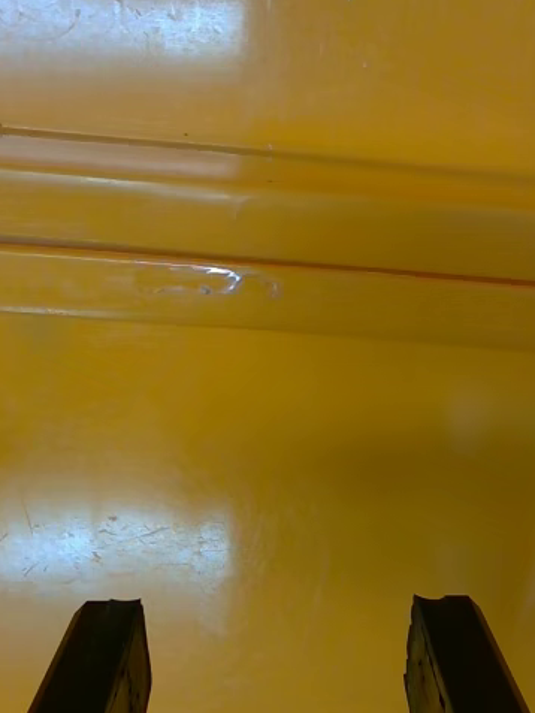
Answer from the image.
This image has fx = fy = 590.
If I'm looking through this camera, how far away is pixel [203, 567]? 23.2 cm
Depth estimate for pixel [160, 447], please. 21.4 cm
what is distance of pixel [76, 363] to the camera 20.3 cm
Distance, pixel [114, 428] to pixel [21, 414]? 3.3 cm
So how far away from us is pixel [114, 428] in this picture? 21.2 cm
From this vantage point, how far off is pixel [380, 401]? 20.6 cm
